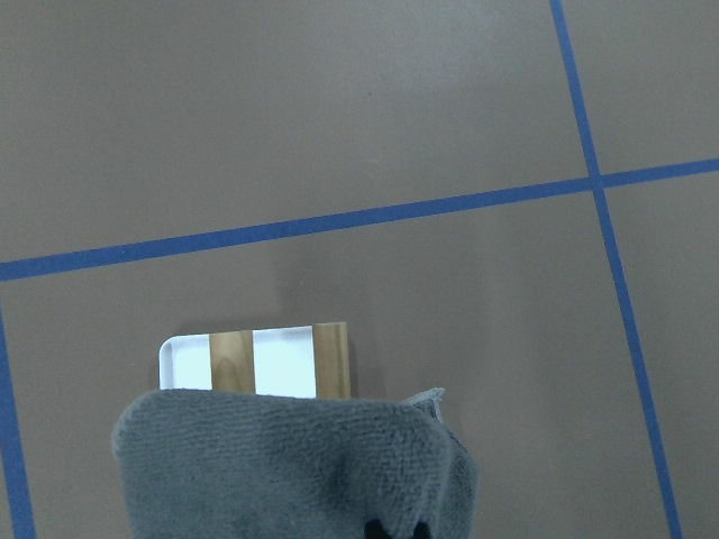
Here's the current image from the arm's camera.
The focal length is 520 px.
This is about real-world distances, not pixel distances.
dist point (480, 371) to point (533, 100) ... 20.0cm
closest to lens, point (480, 371) or point (292, 481) ... Point (292, 481)
lens-to-point (507, 338) distance ... 35.6cm
point (510, 222) distance from lens ... 36.6cm
depth reading for point (378, 57) ... 35.3cm
depth of point (533, 100) ... 38.2cm
point (378, 57) distance from point (456, 182) ... 10.0cm
point (456, 182) depth ... 35.9cm
